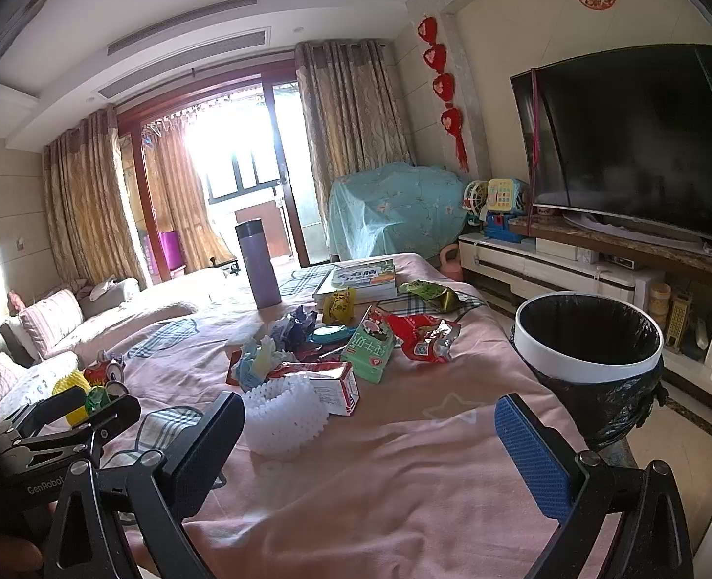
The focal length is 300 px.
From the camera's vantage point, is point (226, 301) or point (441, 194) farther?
point (441, 194)

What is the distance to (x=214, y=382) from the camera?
379mm

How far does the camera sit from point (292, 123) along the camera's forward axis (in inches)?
93.88

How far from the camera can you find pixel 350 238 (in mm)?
2161

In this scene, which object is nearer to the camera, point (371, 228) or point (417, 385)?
point (417, 385)

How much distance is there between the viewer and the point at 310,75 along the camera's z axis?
6.957 feet

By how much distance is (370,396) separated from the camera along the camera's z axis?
0.985 ft

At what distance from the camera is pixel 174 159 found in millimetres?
3029

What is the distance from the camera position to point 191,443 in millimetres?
71

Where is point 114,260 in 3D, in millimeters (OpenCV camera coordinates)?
(-2081, -292, 1979)

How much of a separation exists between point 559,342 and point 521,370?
16.0 cm

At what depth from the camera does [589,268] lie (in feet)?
2.99

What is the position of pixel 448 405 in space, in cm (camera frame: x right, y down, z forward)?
(8.7, 10.8, 26.1)

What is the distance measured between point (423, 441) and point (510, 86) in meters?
1.90

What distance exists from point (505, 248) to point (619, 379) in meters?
1.32

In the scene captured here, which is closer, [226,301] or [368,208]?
[226,301]

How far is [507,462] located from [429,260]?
5.614ft

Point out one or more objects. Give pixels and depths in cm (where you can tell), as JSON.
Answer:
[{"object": "TV", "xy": [640, 143]}, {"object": "black liner", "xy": [589, 346], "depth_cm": 34.0}, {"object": "green carton", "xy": [369, 351], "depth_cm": 32.4}, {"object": "red wrapper", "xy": [423, 338], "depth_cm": 32.6}]
